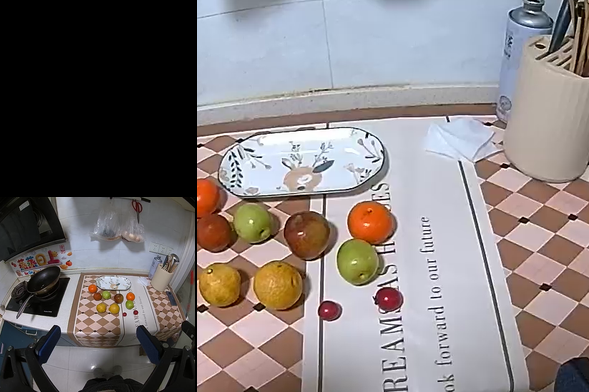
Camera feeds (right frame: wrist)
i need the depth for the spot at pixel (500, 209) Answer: Around 673 millimeters
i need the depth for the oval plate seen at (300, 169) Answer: Around 731 millimeters
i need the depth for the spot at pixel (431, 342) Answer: Around 521 millimeters
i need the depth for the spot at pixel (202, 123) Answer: Around 840 millimeters
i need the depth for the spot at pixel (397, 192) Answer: Around 701 millimeters
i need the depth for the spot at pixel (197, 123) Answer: Around 839 millimeters
